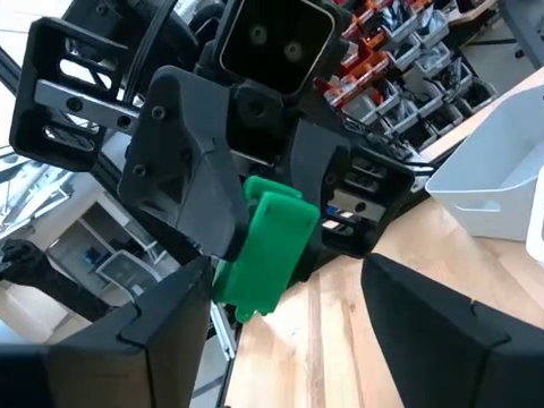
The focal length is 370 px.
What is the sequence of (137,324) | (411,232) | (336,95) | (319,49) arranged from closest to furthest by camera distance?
(137,324) < (319,49) < (411,232) < (336,95)

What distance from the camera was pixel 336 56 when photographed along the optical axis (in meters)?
0.180

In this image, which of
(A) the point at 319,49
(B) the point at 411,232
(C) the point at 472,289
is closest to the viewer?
(A) the point at 319,49

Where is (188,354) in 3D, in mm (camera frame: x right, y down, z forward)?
(-18, 33, 79)

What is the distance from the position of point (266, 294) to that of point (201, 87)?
85 millimetres

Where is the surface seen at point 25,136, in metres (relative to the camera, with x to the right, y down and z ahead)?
(-0.104, -0.029, 0.148)

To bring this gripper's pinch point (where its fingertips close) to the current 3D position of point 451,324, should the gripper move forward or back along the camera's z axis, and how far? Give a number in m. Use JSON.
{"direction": "back", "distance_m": 0.043}

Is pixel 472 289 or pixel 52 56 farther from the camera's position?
pixel 472 289

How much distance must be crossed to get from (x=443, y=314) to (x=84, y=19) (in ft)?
0.690

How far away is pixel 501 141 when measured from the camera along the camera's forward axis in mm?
505

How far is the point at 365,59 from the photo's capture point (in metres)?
2.163

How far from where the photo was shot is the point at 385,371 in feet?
1.291

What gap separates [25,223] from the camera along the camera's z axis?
409.6 cm

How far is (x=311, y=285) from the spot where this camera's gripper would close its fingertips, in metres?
0.560

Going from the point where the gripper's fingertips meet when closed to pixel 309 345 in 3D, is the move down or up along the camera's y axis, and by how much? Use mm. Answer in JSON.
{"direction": "down", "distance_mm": 180}

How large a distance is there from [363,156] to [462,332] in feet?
0.430

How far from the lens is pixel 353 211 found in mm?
193

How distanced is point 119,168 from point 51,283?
0.292 meters

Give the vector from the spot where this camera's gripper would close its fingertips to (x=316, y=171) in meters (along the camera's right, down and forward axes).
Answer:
(0.014, -0.032, 0.041)

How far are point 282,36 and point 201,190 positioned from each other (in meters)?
0.094

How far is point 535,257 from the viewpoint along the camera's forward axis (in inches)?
10.82

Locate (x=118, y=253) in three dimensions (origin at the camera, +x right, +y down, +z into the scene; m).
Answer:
(-1.501, 0.481, 3.478)

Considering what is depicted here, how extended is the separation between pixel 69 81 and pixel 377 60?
2.221m

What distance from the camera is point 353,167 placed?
0.194 m

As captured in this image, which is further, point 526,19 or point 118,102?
point 526,19

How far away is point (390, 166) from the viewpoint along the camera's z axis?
18.8 centimetres

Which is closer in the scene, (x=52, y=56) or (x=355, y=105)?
(x=52, y=56)
